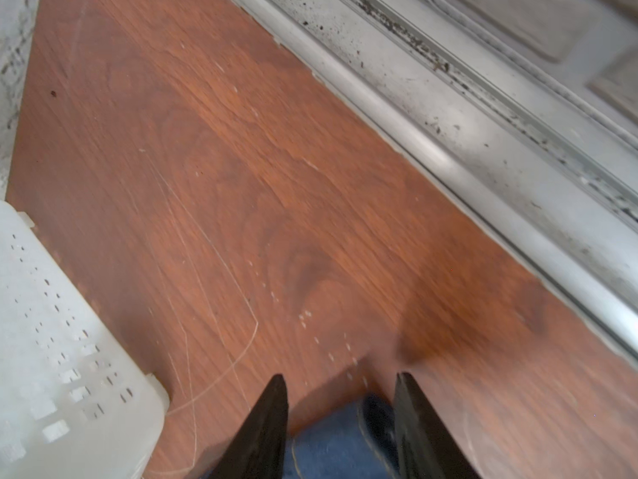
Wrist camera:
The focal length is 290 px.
Operator: From the wrist camera view, is the white perforated basket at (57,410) on the gripper's left side? Answer in JSON.
Robot: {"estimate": true}
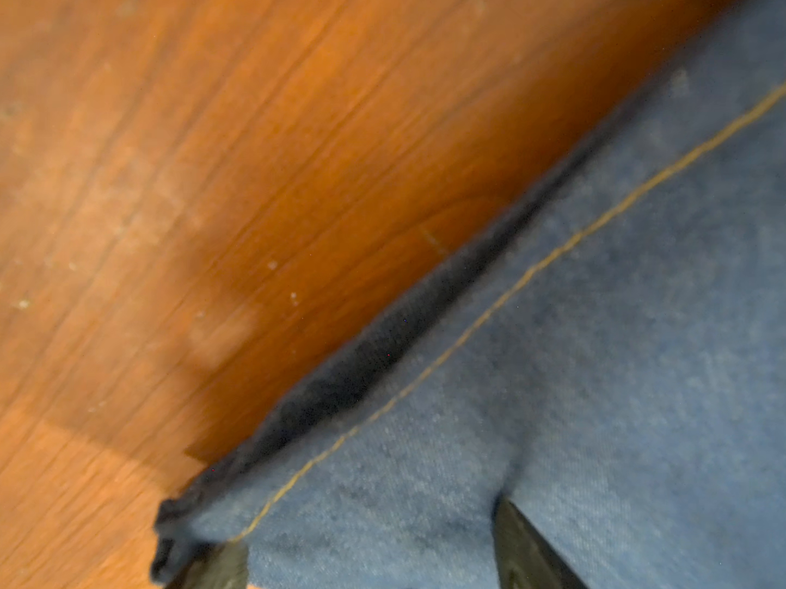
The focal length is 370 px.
Operator: From the wrist camera view, is the denim on the gripper's left side? Answer in JSON.
Robot: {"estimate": false}
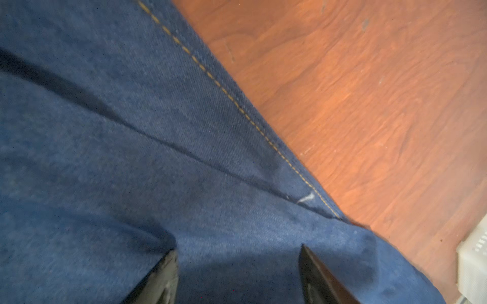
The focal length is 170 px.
Operator: From the wrist camera view, is the denim on the gripper's left side? Answer in JSON.
Robot: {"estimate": true}
